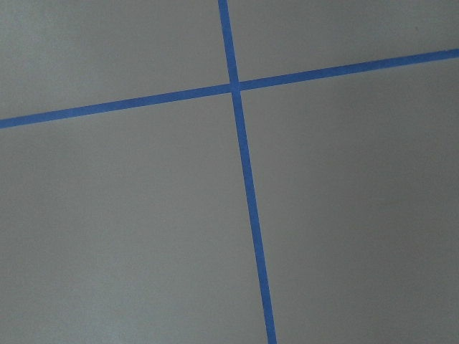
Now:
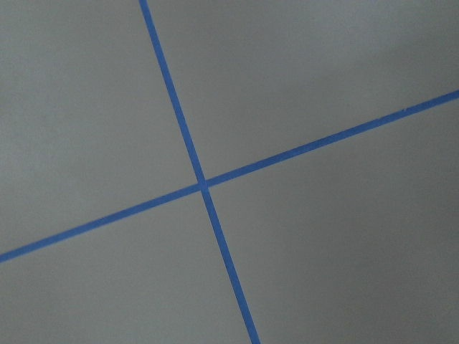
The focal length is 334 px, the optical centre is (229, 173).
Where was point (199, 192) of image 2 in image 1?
[229, 93]
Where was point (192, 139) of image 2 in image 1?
[233, 31]
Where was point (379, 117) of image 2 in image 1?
[447, 49]
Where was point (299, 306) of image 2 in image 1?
[311, 233]
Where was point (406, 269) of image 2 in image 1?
[430, 218]
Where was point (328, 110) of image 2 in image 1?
[393, 29]
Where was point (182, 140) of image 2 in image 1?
[221, 30]
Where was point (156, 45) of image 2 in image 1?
out of view
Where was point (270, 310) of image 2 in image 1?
[280, 232]
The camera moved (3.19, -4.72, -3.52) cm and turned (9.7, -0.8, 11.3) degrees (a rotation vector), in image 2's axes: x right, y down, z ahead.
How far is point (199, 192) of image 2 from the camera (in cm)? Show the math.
In image 1: (229, 93)
Lens distortion: small
Corrected for the turn = (229, 93) rotated by (-9.7, 0.8, -11.3) degrees = (224, 152)
Shift in y = 152 - 192 = -40 px
Pixels from centre = 152 - 173 = -21 px
Depth = (focal length * move down - pixels from centre * move ahead) / shift = (334 * (-4.72) - (-21) * (-3.52)) / (-40) = (-1576.48 - 73.92) / (-40) = -1650.4 / (-40) = 41.3 cm
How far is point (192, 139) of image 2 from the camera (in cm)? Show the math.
In image 1: (233, 31)
Lens distortion: small
Corrected for the turn = (233, 31) rotated by (-9.7, 0.8, -11.3) degrees = (216, 95)
Shift in y = 95 - 139 = -44 px
Pixels from centre = 95 - 173 = -78 px
Depth = (focal length * move down - pixels from centre * move ahead) / shift = (334 * (-4.72) - (-78) * (-3.52)) / (-44) = (-1576.48 - 274.56) / (-44) = -1851.04 / (-44) = 42.1 cm
